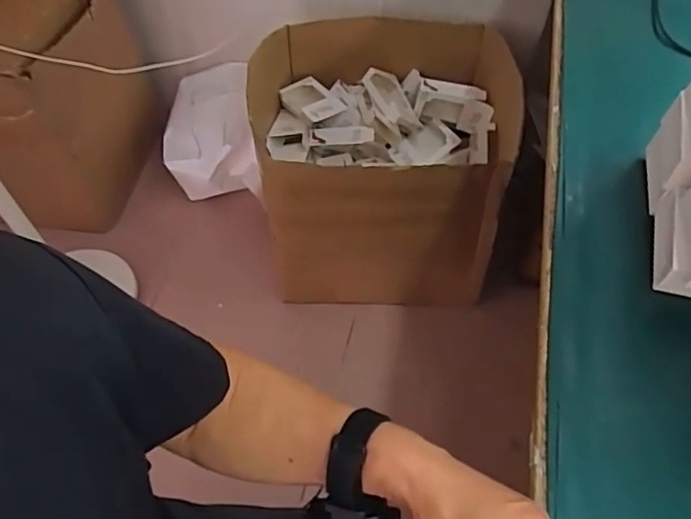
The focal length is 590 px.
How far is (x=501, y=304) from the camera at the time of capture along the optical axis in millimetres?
1388

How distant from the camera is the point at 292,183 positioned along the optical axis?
1.18 meters

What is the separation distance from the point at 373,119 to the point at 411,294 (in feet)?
1.38

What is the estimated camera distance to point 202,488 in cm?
66.8

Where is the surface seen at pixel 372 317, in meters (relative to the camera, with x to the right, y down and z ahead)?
(0.067, 0.143, 1.450)

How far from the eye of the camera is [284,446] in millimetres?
431

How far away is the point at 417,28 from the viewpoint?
1.38 m

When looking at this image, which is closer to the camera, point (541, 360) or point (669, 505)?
point (669, 505)

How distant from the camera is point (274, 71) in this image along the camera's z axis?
4.693ft

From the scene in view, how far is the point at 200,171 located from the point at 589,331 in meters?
1.25

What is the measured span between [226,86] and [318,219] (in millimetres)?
625

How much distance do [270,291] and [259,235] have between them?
0.535ft

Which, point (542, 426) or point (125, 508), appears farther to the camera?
point (542, 426)

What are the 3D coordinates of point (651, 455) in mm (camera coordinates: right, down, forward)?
(244, 156, 470)

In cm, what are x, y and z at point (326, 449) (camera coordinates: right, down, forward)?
(-1.4, 13.6, 41.9)

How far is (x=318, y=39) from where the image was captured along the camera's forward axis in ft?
4.57

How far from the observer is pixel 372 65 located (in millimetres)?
1460

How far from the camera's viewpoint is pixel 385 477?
0.40 metres

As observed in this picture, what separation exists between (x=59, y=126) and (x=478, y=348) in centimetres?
108.4

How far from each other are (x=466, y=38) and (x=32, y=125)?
100.5cm

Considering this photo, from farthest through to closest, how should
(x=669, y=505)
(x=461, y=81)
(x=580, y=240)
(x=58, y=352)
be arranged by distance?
(x=461, y=81)
(x=580, y=240)
(x=669, y=505)
(x=58, y=352)

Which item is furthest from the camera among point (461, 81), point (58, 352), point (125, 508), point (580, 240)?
point (461, 81)
